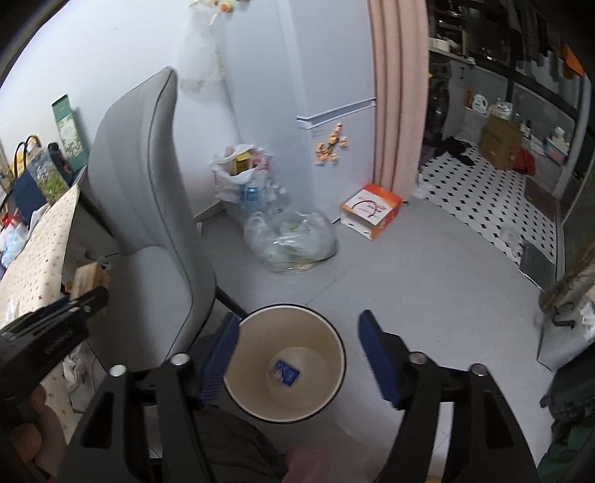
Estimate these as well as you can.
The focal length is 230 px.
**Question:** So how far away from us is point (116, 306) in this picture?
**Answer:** 47.8 centimeters.

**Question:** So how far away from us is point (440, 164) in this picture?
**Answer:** 142.9 centimeters.

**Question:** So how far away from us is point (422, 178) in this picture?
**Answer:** 131.4 centimeters.

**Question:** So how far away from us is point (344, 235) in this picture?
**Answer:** 109.8 centimeters.

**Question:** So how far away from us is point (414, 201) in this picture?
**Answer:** 119.3 centimeters.

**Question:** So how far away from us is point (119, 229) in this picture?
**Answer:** 54.6 centimeters.

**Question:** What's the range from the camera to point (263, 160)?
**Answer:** 99.8 centimeters.

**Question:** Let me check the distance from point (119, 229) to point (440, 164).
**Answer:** 198.7 centimeters.

